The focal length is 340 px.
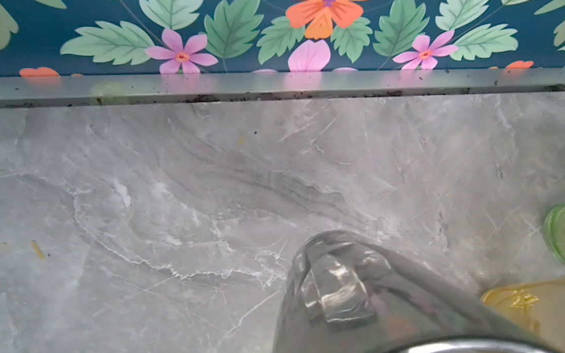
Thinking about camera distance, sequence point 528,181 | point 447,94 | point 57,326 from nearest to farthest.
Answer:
point 57,326 < point 528,181 < point 447,94

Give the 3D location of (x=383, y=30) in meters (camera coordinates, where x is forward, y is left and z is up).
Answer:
(0.338, -0.092, 0.124)

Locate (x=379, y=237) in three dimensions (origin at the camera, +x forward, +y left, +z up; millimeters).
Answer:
(316, -89, -54)

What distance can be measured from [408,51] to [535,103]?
0.507ft

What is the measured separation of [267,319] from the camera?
0.28 metres

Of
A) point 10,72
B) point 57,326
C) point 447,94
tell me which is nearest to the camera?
point 57,326

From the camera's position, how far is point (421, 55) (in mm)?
379

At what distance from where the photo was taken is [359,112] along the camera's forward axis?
350 mm

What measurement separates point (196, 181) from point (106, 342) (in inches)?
5.55

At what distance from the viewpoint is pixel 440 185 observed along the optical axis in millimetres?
343

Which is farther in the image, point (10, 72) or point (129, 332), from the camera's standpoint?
point (10, 72)

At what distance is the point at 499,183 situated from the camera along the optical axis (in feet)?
1.17

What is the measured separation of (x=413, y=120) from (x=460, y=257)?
13.4cm

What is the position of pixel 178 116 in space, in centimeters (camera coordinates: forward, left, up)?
(31.8, 9.5, 4.9)

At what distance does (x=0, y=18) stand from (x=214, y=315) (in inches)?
10.61

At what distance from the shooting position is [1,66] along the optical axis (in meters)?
0.31

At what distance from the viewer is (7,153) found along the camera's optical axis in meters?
0.28

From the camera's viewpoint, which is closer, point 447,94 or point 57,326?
point 57,326

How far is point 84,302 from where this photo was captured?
26.0cm

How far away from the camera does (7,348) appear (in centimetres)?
24.2

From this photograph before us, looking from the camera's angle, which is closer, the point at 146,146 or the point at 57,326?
the point at 57,326

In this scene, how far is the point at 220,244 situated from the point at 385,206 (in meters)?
0.16

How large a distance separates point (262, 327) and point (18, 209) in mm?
219
